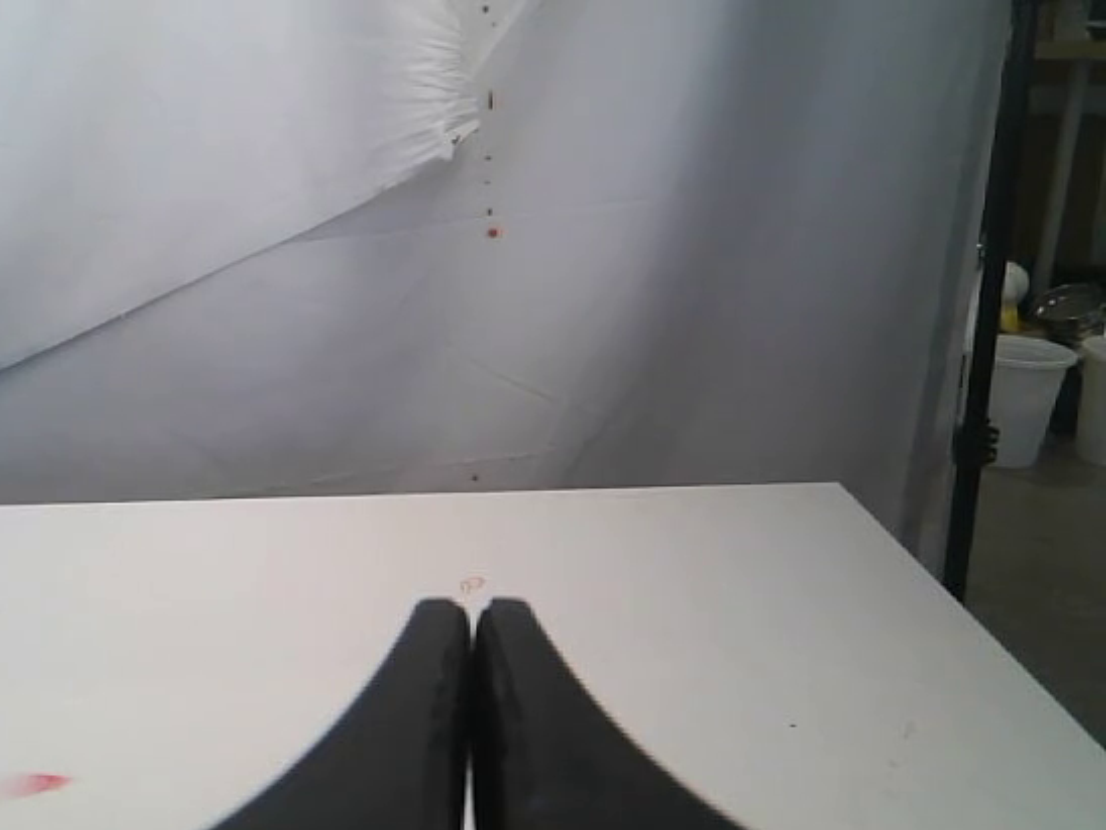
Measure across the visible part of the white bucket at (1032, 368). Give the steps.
Real size: about 35.7 cm
Edge pixels: (1022, 467), (1038, 339)
Apparent size = sqrt((1038 - 1022)^2 + (467 - 339)^2) = 129 px
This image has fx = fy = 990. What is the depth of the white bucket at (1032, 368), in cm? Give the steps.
Depth = focal length * real size / apparent size = 990 * 35.7 / 129 = 274.0 cm
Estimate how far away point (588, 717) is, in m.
0.088
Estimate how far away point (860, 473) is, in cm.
111.7
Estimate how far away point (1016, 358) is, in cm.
267.3
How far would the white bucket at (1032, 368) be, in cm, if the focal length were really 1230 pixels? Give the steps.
Depth = focal length * real size / apparent size = 1230 * 35.7 / 129 = 340.4 cm
